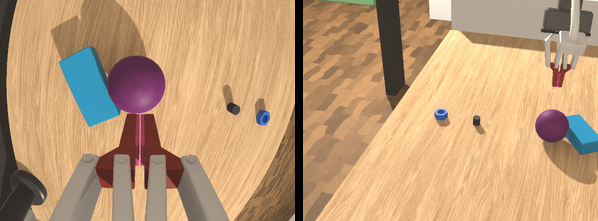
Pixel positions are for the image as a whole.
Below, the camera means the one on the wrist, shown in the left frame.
The estimated distance from the ball seen at (135,84) to the block seen at (89,86) is 6.7 cm.
Measured from the camera, the cap seen at (233,109) is 22.2 cm away.
In camera coordinates, the block seen at (89,86) has a depth of 18.2 cm.
Seen from the camera, the ball seen at (135,84) lies at a depth of 14.9 cm.
From the viewpoint of this photo, the spot at (227,134) is 25.5 cm away.
